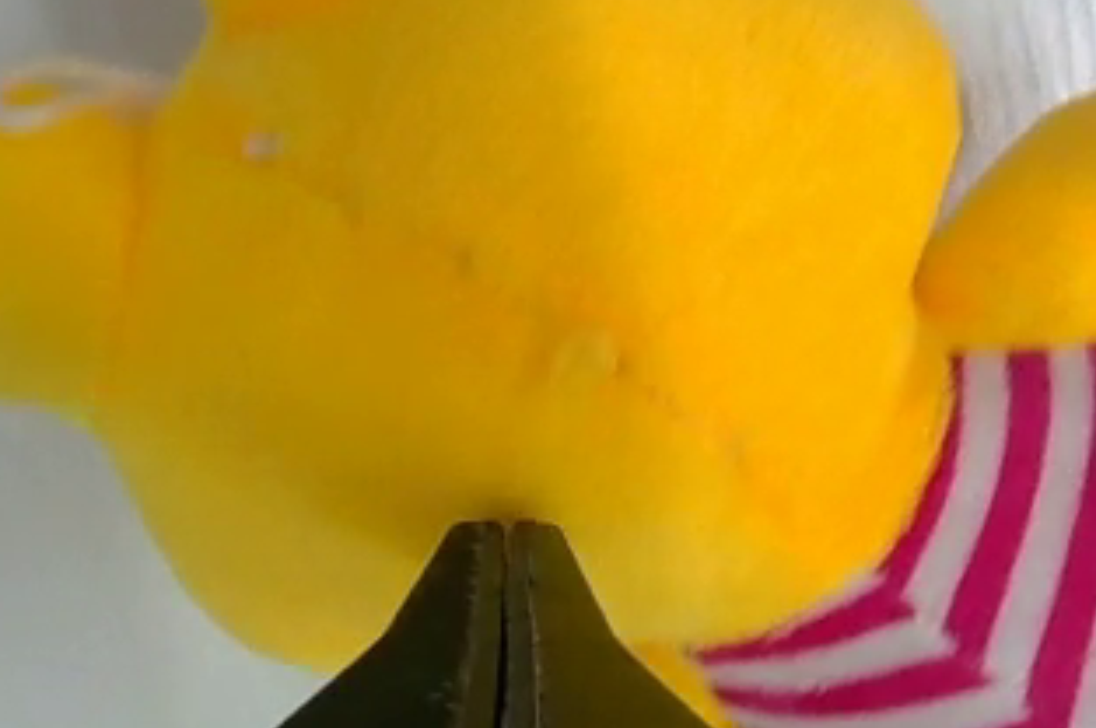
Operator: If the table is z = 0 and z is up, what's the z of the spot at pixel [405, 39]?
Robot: 3 inches
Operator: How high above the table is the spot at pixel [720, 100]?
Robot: 3 inches
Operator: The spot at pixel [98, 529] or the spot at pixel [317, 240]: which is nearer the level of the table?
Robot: the spot at pixel [98, 529]
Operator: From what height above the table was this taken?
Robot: 9 inches
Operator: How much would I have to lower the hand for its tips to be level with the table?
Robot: 3 inches
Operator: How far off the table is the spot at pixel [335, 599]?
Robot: 3 inches
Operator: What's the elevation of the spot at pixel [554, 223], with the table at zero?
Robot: 3 inches
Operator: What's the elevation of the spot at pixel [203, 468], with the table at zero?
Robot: 3 inches
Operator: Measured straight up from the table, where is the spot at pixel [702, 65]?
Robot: 3 inches
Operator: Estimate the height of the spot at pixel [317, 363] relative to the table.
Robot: 3 inches
